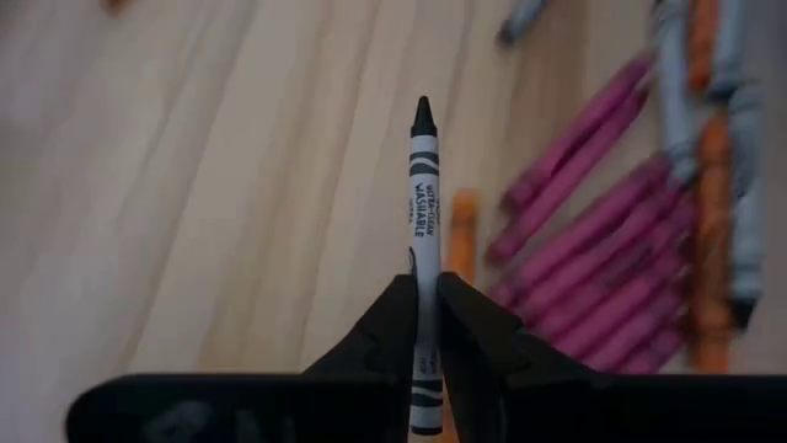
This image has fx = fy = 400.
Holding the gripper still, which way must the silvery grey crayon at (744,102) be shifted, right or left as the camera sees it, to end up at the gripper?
left

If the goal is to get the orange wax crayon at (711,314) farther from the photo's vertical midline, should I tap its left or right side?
left

